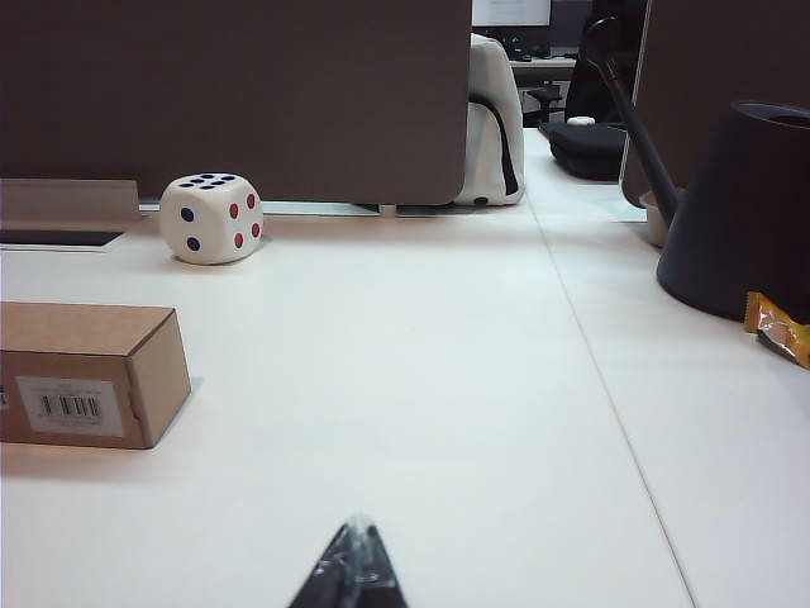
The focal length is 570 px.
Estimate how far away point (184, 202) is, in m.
0.598
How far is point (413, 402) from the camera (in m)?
0.404
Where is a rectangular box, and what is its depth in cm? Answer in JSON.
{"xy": [94, 374], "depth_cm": 33.6}
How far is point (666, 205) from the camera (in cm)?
61.9
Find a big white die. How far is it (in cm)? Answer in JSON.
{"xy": [209, 218], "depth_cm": 59.7}
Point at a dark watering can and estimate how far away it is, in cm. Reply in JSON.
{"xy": [738, 240], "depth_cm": 50.1}
